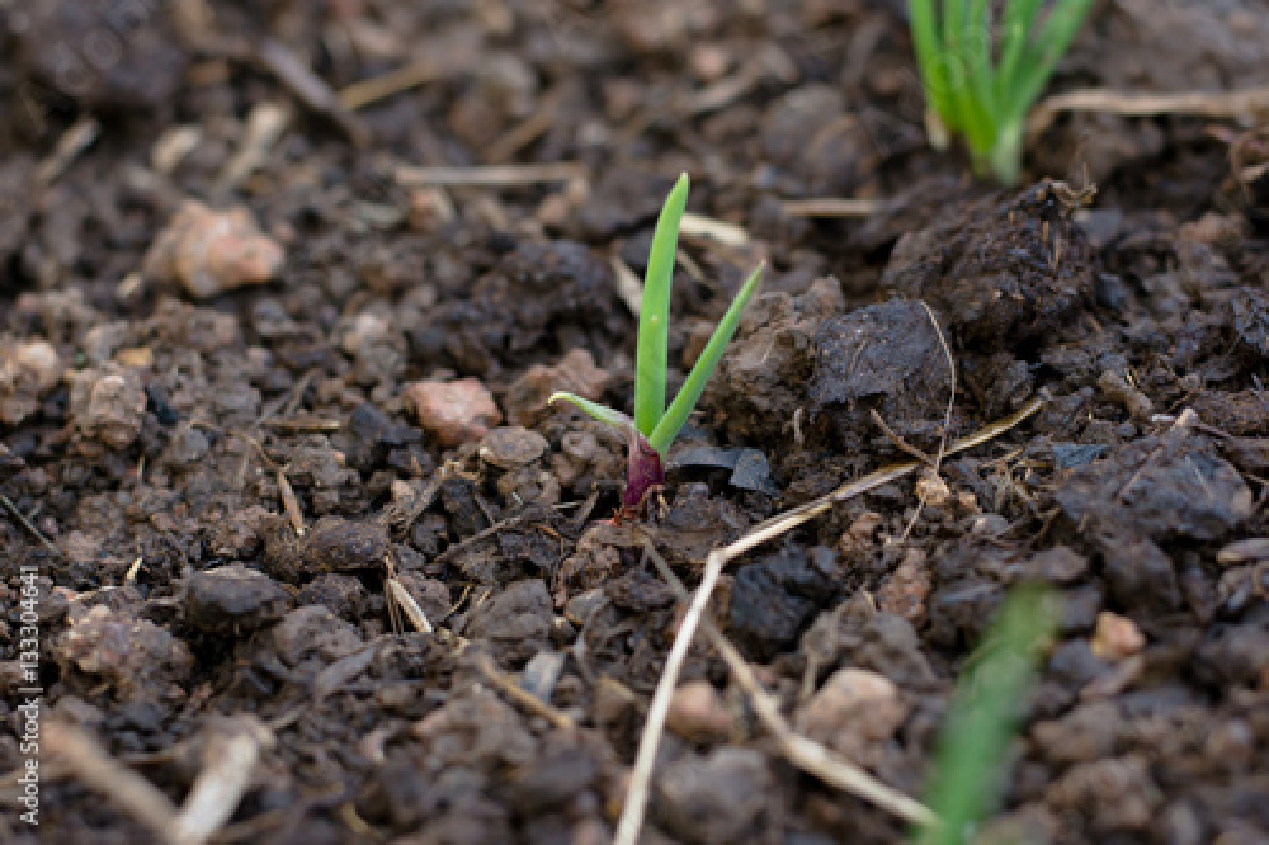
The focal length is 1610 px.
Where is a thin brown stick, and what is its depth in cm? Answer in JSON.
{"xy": [790, 737], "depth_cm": 23.8}
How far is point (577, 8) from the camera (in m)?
0.43
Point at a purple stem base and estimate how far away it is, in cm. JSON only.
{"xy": [640, 475], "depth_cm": 28.7}
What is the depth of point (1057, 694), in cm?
24.0
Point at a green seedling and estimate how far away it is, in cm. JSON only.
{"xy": [656, 364], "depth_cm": 27.9}
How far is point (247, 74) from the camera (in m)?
0.42
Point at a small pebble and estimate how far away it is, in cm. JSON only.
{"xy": [211, 252], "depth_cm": 35.5}
